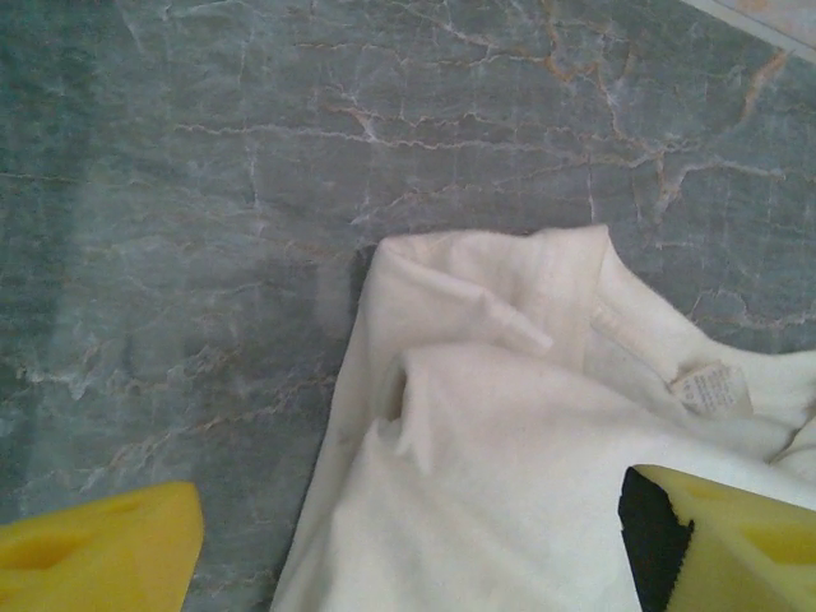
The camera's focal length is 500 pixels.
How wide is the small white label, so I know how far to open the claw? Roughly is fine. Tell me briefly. To grasp the small white label, the gripper must open about 26 mm.
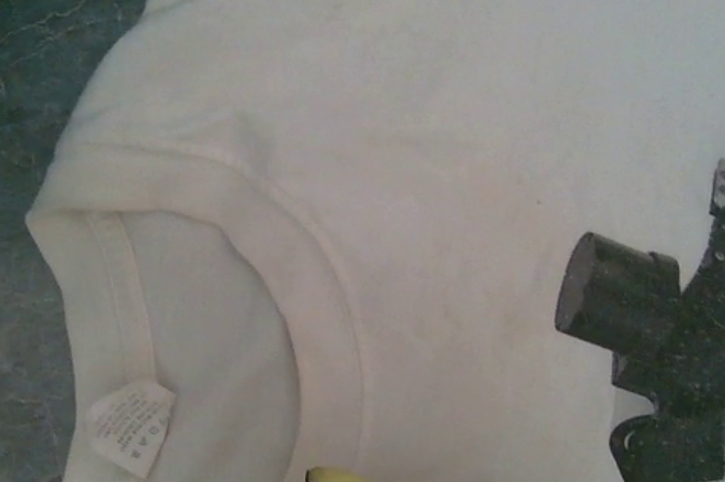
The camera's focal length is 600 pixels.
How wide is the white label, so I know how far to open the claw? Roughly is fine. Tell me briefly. To grasp the white label, the gripper must open about 27 mm.
